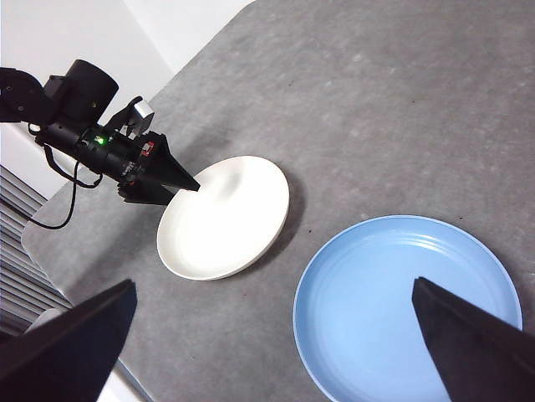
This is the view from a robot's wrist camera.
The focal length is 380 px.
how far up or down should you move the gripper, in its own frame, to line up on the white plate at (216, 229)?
down by 6.0in
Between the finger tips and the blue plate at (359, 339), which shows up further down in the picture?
the blue plate at (359, 339)
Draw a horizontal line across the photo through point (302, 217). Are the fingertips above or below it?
below
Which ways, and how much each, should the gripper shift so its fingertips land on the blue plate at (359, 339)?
right by 3.2in, down by 7.1in, forward by 7.2in
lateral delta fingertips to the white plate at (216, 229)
left by 3.2in
